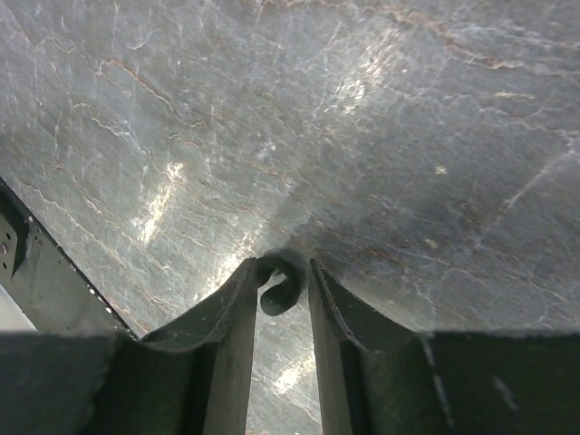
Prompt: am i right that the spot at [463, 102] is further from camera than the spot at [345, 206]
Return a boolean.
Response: false

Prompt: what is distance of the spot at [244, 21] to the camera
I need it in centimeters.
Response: 13.3

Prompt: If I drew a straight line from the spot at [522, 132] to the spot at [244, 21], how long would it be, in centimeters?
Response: 10.3

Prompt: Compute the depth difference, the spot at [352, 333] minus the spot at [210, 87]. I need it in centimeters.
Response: -7.4

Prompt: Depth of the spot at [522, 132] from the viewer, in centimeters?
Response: 10.1

